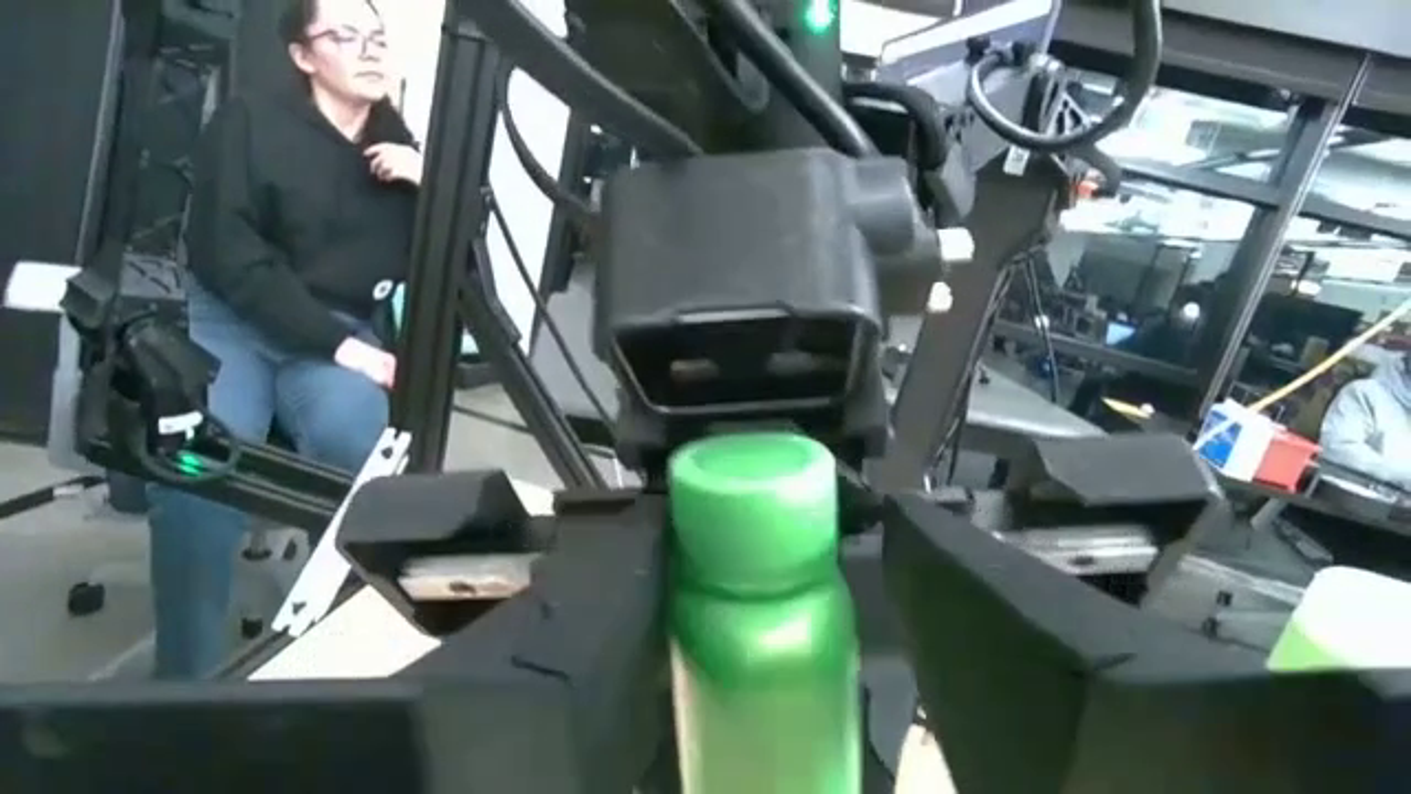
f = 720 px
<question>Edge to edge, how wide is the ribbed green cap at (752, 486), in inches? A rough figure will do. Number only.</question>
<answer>1</answer>
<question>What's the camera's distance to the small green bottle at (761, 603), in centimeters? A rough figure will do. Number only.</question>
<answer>9</answer>
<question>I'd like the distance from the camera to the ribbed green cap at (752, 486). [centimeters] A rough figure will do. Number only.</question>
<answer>9</answer>
